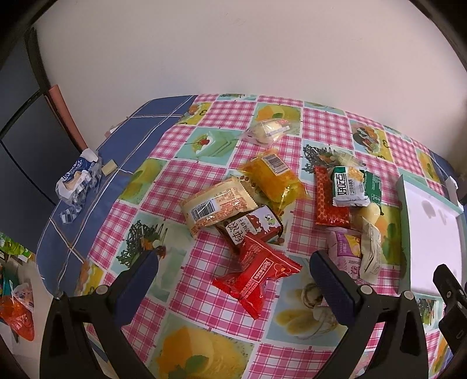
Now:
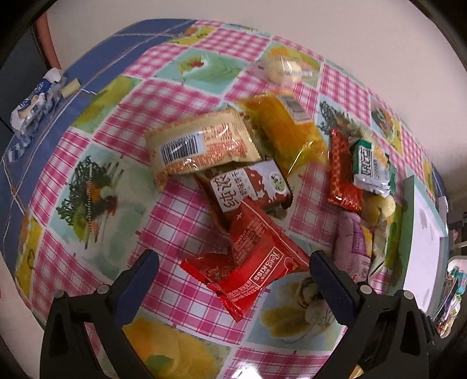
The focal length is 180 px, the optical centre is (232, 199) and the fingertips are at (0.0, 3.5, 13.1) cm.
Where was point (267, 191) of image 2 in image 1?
[263, 226]
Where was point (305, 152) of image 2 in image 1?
[287, 194]
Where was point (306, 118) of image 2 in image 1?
[284, 169]
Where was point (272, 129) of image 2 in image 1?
[263, 184]
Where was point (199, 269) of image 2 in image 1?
[223, 281]
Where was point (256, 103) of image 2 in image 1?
[250, 166]
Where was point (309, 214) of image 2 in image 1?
[302, 237]
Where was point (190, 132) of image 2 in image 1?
[207, 198]
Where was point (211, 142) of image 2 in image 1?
[222, 202]
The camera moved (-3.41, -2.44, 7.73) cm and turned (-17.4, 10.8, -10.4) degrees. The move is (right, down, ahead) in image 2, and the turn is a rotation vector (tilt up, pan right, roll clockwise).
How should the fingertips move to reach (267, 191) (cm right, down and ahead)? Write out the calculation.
Same point in image 1: (263, 226)
Lens distortion: small
With the camera's turn undone = (263, 226) rotated by (17.4, -10.8, 10.4) degrees = (228, 173)
Disparity in x = 228 − 267 = -39 px
Pixels from centre = 228 − 232 = -4 px
Depth = (focal length × move right − pixels from centre × move ahead) ÷ disparity = (180 × (-3.41) − (-4) × 7.73) ÷ (-39) = (-613.8 − (-30.92)) ÷ (-39) = -582.88 ÷ (-39) = 14.9 cm
Right of the camera = (x − centre x) × depth ÷ focal length = (267 − 232) × 14.9 ÷ 180 = 2.9 cm
Down from the camera = (y − centre y) × depth ÷ focal length = (191 − 199) × 14.9 ÷ 180 = -0.7 cm
From the fingertips = (right, down, depth) − fingertips = (2.9, -0.7, 14.9) − (0.0, 3.5, 13.1) = (2.9, -4.2, 1.8) cm
Between the fingers? no
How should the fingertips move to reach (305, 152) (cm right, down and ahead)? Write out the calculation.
Same point in image 1: (287, 194)
Lens distortion: too large to triangulate
Depth by eye ≈ 16.0 cm
Right of the camera ≈ 7.1 cm
Down from the camera ≈ -4.6 cm
From the fingertips = (right, down, depth) − fingertips = (7.1, -4.6, 16.0) − (0.0, 3.5, 13.1) = (7.1, -8.1, 2.9) cm
Between the fingers? no
